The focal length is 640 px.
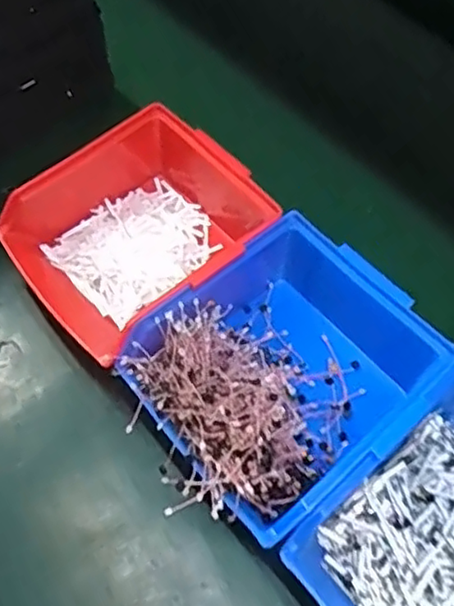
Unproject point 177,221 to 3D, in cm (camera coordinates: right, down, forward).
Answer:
(-3.4, -5.6, 42.6)

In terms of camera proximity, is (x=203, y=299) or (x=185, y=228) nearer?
(x=203, y=299)

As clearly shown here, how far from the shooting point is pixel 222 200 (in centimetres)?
43.6

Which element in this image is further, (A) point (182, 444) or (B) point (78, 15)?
(B) point (78, 15)

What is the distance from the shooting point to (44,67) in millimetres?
421

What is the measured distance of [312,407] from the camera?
37.5 centimetres

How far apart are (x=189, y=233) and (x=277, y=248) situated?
75 millimetres

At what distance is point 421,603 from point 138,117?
307 millimetres

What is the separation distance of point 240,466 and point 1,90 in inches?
11.23

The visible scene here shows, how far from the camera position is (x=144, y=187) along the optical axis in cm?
45.3

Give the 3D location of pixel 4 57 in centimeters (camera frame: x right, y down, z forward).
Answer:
(-14.3, -15.8, 39.1)

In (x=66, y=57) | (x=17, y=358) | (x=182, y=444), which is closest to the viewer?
(x=182, y=444)

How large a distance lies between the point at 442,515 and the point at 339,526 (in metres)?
0.054

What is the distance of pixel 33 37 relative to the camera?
0.396 metres

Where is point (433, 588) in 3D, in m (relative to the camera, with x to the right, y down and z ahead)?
(0.098, 0.135, 0.330)

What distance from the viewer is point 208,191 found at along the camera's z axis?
1.442ft

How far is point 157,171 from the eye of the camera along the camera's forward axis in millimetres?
455

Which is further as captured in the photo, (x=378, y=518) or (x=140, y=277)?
(x=140, y=277)

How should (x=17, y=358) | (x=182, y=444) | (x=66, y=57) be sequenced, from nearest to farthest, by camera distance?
(x=182, y=444), (x=17, y=358), (x=66, y=57)

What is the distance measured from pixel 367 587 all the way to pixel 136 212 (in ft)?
0.845

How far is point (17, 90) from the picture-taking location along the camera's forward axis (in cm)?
41.7

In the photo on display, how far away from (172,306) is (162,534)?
0.120 m

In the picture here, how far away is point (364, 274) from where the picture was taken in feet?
1.161
